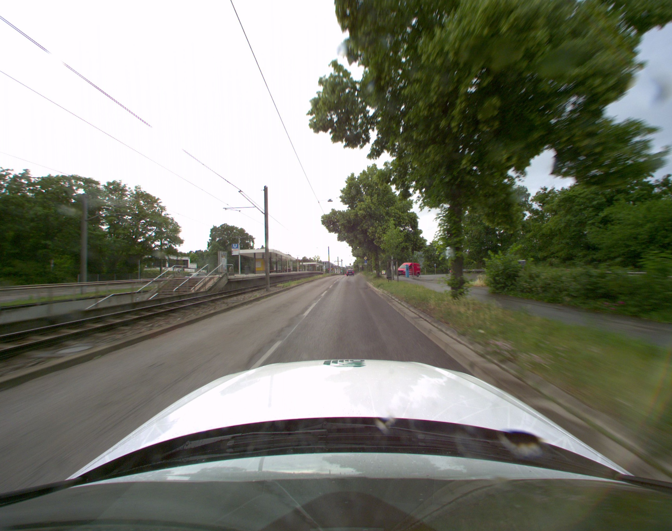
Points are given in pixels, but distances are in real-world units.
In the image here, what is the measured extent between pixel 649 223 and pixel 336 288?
69.5 ft

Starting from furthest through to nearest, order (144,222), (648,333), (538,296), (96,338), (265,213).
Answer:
(144,222) > (265,213) > (538,296) > (96,338) > (648,333)

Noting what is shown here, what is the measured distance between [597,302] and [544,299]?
2.31 metres

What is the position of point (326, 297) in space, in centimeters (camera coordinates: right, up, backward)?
(-75, -172, -1298)

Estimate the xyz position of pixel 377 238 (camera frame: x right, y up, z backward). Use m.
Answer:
(3.70, 2.53, -25.59)

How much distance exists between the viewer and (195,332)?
642 cm

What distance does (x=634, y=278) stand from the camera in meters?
6.49

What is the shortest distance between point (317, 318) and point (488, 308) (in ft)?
15.8

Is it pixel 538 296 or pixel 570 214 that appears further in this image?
pixel 570 214

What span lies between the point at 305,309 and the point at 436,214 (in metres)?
5.79

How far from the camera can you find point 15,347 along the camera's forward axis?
468 cm

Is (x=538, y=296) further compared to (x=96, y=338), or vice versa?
(x=538, y=296)

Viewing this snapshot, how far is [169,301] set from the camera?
1244 cm

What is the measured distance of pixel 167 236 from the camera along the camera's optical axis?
125 feet

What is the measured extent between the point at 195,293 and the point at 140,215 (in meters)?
28.8

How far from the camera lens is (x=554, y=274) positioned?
941 centimetres

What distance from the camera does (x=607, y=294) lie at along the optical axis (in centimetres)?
758

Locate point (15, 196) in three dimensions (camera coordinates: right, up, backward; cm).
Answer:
(-3306, 675, -2553)

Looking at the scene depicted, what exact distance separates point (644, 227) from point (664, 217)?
102 centimetres

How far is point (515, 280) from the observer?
472 inches

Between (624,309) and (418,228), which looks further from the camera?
(418,228)

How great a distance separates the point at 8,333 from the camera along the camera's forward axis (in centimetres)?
638

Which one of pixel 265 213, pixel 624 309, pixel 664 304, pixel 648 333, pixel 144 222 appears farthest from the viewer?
pixel 144 222
